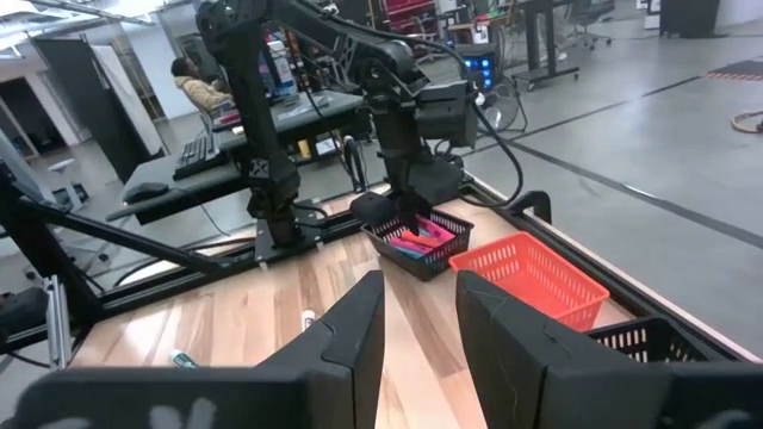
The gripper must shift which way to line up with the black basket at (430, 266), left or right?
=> Right
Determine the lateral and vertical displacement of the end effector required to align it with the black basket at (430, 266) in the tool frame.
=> Right: 5.6 cm, down: 20.1 cm
